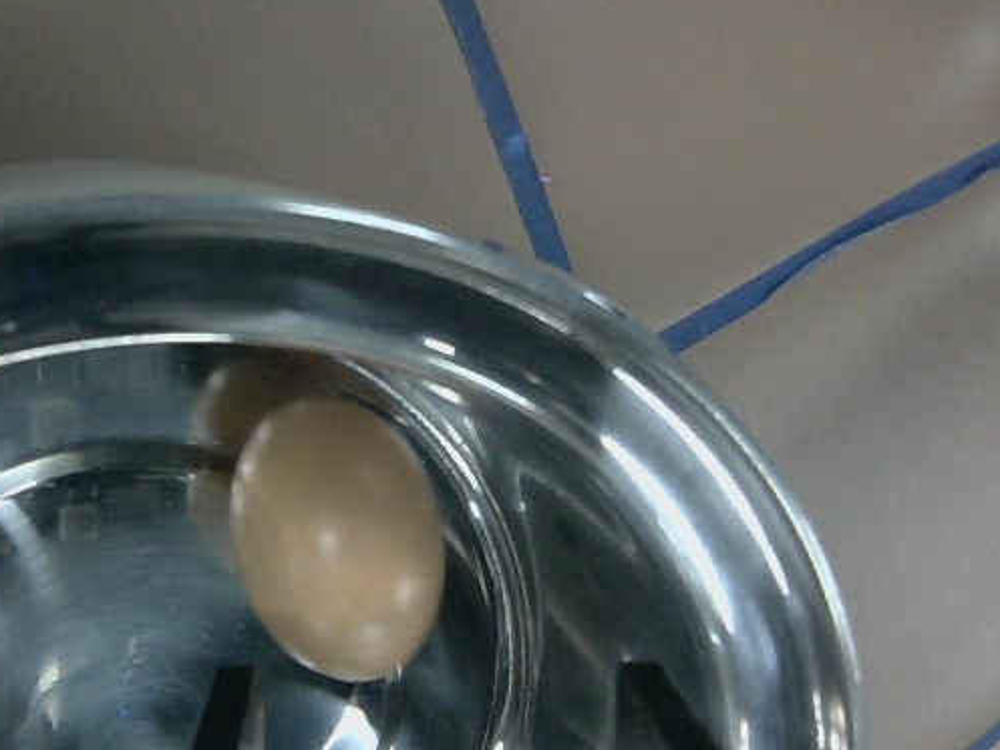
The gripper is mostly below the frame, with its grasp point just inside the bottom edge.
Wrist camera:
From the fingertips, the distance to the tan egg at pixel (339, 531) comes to 39 mm.
